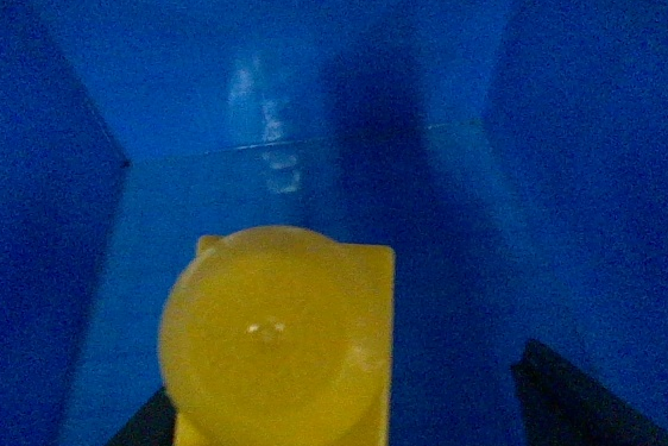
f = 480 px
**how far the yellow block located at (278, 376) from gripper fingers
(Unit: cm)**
3.9 cm in a straight line.

